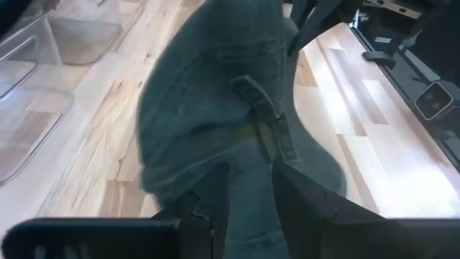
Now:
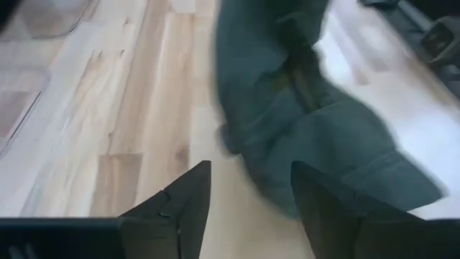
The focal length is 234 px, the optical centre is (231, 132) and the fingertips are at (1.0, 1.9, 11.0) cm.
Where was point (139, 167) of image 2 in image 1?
[142, 196]
